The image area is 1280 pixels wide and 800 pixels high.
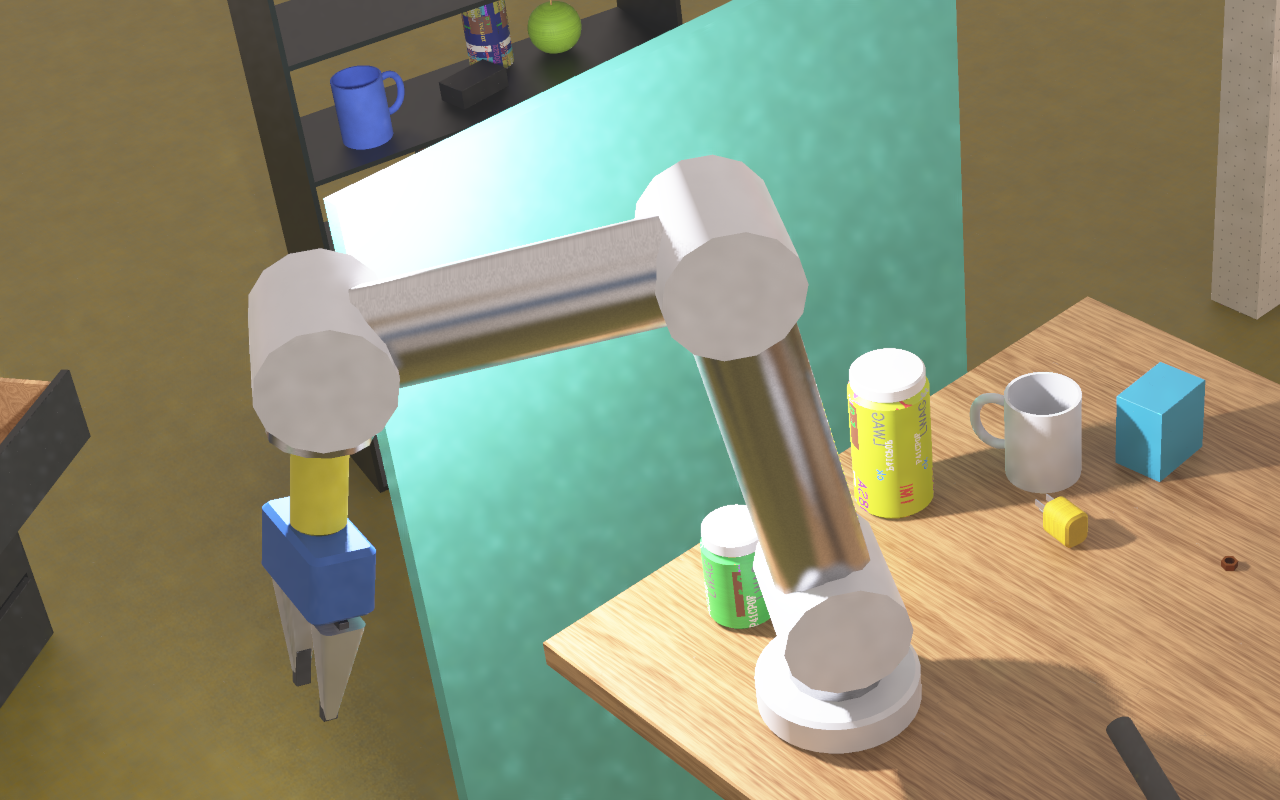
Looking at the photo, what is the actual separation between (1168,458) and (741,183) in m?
0.66

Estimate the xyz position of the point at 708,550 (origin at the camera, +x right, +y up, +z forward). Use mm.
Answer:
(60, -132, 1933)

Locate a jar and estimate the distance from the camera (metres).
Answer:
(890, 433), 2.006 metres

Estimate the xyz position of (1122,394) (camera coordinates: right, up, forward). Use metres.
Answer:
(0.450, 0.005, 2.058)

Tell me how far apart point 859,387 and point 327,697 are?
1.871ft

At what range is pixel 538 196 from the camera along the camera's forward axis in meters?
2.03

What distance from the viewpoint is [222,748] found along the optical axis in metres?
2.93

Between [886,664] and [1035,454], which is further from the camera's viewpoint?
[1035,454]

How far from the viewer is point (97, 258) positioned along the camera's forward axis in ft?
13.18

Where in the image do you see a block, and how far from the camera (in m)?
[1159,421], 2.032 m

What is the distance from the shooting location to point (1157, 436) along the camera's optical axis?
204.4 cm

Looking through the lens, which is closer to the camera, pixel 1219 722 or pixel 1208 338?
pixel 1219 722

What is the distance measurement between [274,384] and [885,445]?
2.143 feet

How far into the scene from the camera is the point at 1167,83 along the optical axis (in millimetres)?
4101

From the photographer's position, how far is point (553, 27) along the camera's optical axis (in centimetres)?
322.2

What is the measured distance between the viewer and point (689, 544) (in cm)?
237.1

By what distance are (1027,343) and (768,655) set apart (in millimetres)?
561

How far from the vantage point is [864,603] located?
175.1 centimetres

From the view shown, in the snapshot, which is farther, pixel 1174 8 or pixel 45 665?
pixel 1174 8
